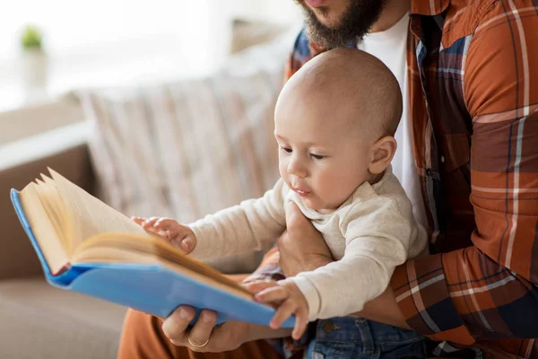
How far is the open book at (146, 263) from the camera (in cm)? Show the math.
Edge pixels: (30, 183), (265, 325)
Actual size ≈ 24.4 cm
Apparent size = √((265 − 30)² + (325 − 183)²) = 275 px
Focal length ≈ 1120 px
Distance = focal length × actual size ÷ apparent size = 1120 × 24.4 ÷ 275 = 99.4 cm
